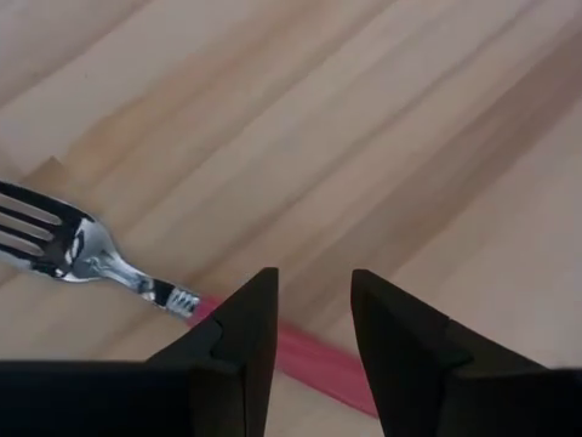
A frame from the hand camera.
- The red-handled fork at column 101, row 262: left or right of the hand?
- Left
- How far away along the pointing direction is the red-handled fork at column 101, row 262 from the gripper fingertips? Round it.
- About 1 inch
